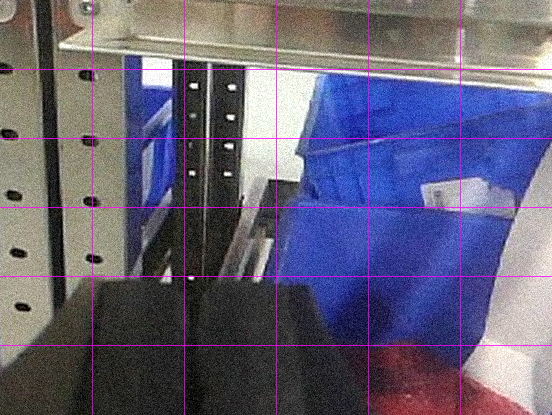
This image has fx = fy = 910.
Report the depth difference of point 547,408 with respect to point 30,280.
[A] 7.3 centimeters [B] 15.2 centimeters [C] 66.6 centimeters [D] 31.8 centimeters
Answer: D
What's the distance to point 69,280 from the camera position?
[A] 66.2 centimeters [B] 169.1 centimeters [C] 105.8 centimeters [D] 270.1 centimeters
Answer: A
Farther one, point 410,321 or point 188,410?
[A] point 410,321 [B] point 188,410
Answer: A
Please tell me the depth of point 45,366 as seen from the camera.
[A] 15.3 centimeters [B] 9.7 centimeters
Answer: B
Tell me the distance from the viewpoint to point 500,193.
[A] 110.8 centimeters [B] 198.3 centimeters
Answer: A
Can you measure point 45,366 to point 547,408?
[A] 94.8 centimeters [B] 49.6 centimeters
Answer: A
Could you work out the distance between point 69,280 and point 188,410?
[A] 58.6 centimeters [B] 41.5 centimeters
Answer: A
